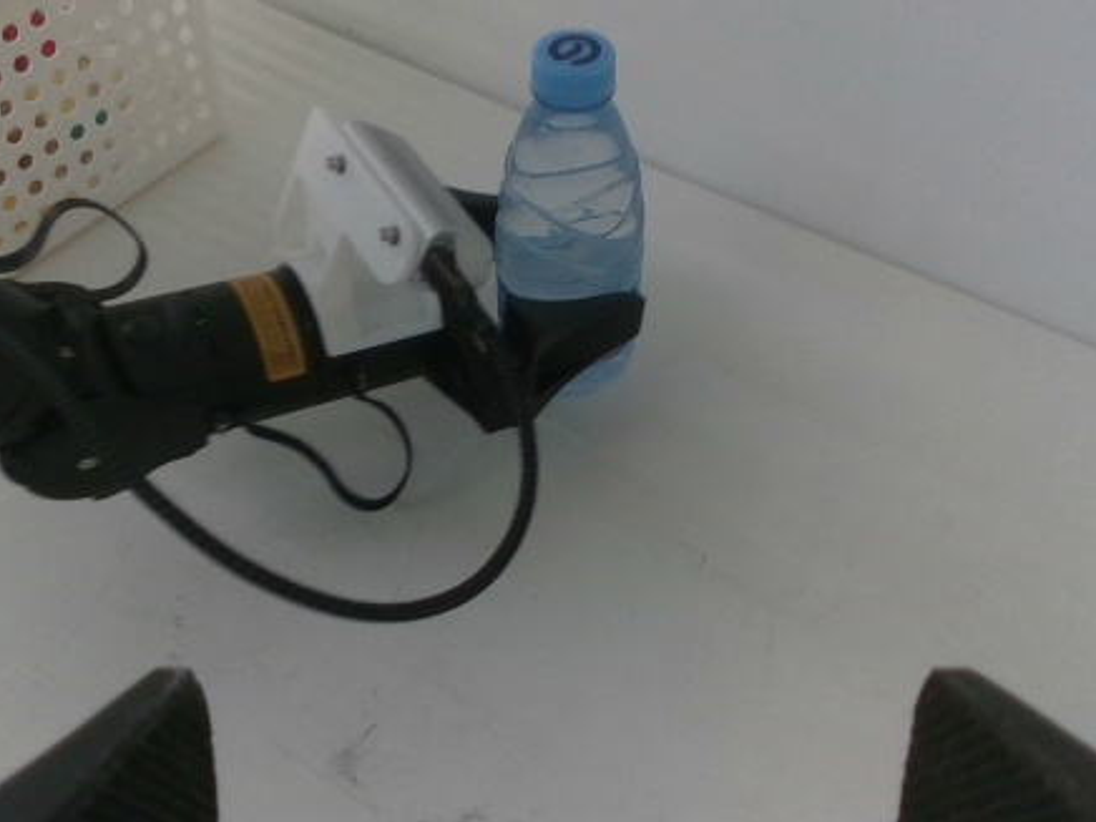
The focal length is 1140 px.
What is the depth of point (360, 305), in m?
0.420
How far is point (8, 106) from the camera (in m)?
0.532
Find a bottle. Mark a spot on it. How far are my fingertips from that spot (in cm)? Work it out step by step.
Where the fingertips would meet: at (560, 753), depth ≈ 11.9 cm
Bottle: at (566, 240), depth ≈ 45.1 cm
Ahead = object depth - fingertip depth = 45.1 - 11.9 = 33.2 cm
Right of the fingertips ≈ 2.1 cm
Down from the fingertips ≈ -11.5 cm
Distance = √(ahead² + right² + down²) = √(33.2² + 2.1² + (-11.5)²) = 35.2 cm
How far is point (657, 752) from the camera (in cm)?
44.1
